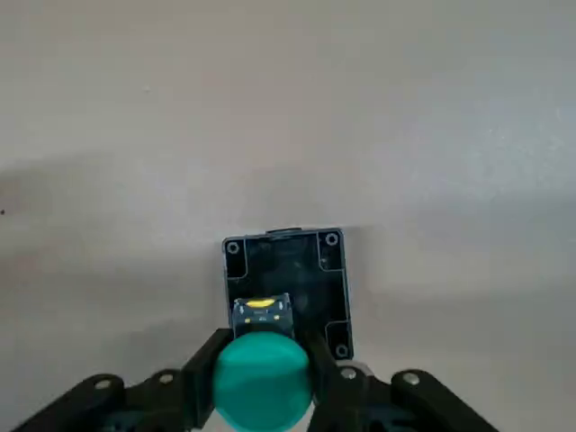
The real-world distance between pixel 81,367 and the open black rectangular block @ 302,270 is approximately 17.8 centimetres.
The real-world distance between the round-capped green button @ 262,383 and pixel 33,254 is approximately 21.6 centimetres.
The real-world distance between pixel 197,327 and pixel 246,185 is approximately 10.1 centimetres.
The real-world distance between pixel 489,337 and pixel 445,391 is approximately 14.8 centimetres.
